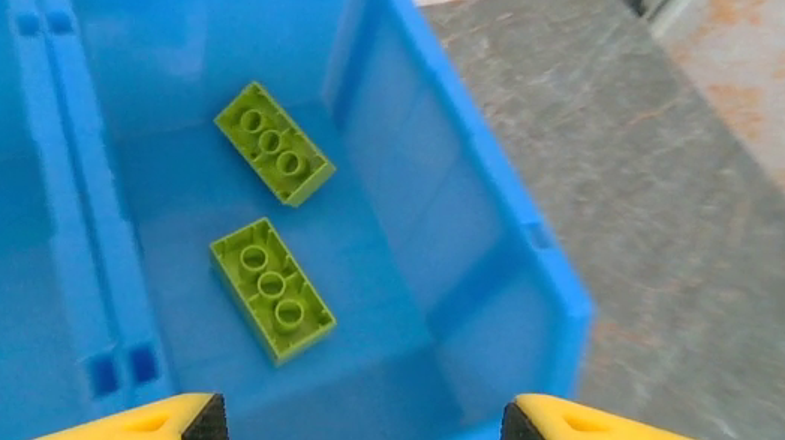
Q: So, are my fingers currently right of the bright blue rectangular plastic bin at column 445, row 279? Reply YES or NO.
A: NO.
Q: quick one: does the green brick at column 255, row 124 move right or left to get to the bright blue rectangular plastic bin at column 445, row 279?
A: right
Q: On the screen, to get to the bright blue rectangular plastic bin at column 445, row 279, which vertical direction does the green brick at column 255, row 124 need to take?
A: down
